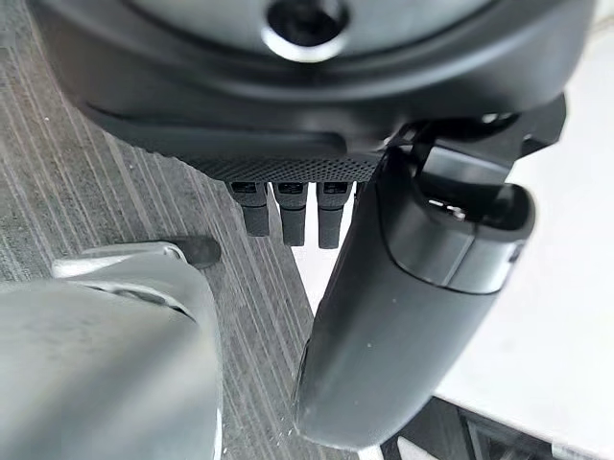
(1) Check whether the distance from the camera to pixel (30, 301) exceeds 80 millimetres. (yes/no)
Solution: yes
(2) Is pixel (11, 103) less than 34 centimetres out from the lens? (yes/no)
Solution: no
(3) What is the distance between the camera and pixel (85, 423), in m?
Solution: Close to 0.087 metres.
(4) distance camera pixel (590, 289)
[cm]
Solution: The camera is 24.6 centimetres from pixel (590, 289).
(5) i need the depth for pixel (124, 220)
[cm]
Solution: Somewhere near 52.1 centimetres.
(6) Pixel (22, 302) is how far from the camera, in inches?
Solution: Pixel (22, 302) sits about 4.8 inches away.
